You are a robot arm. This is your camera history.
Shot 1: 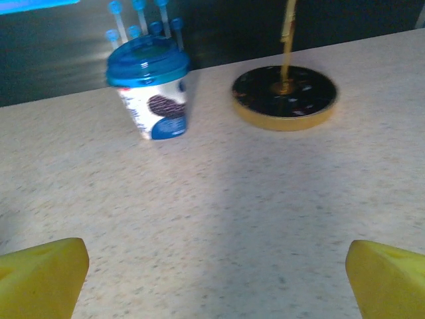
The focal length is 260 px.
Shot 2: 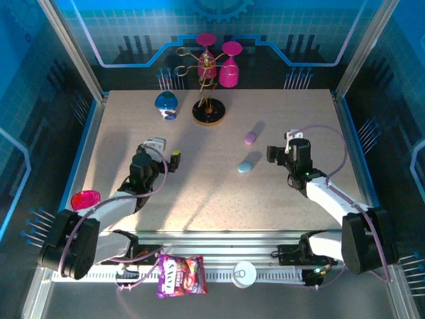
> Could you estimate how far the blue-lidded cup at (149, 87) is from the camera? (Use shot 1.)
Approx. 28.7cm.
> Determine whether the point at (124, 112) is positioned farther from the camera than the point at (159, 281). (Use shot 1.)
Yes.
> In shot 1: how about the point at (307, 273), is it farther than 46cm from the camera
No.
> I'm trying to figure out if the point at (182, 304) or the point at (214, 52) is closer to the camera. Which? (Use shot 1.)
The point at (182, 304).
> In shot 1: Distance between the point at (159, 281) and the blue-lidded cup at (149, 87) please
Approx. 19.7cm.
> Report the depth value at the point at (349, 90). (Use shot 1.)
Approx. 40.0cm.
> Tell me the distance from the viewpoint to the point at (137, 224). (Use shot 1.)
Approx. 26.3cm.
